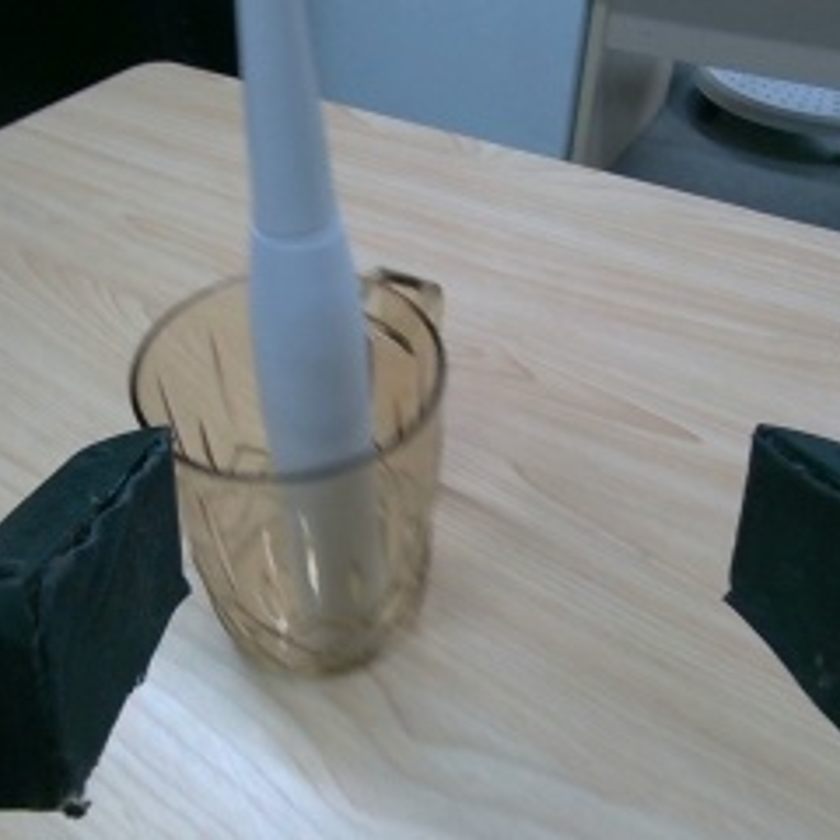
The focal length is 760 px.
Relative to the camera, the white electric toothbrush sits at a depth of 15.2 centimeters.
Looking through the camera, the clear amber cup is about 18.5 centimeters away.
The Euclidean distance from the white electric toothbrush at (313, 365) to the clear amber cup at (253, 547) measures 5.6 centimeters.
